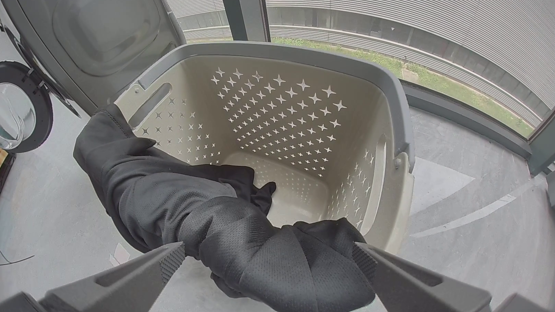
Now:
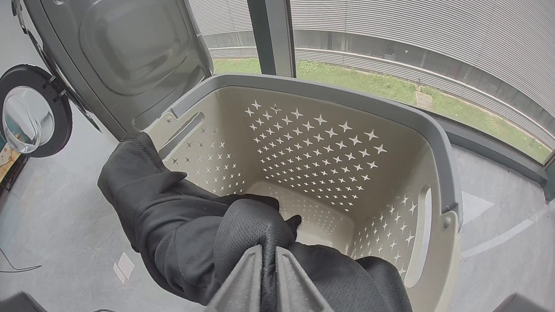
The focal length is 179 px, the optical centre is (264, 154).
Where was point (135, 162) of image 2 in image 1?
[105, 131]
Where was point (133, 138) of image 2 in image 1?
[103, 110]
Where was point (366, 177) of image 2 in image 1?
[331, 137]
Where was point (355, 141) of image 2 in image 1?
[315, 99]
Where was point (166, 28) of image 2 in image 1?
[137, 8]
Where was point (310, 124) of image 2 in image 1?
[271, 86]
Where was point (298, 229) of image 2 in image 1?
[274, 196]
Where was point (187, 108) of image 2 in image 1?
[154, 79]
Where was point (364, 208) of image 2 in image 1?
[335, 170]
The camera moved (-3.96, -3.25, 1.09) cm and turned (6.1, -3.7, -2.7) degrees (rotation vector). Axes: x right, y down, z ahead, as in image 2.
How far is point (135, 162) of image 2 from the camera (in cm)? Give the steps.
Same point in image 1: (105, 131)
Lens distortion: too large to triangulate
Depth ≈ 21.0 cm
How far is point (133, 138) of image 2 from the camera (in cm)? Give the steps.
Same point in image 1: (103, 110)
Lens distortion: too large to triangulate
Depth ≈ 22.2 cm
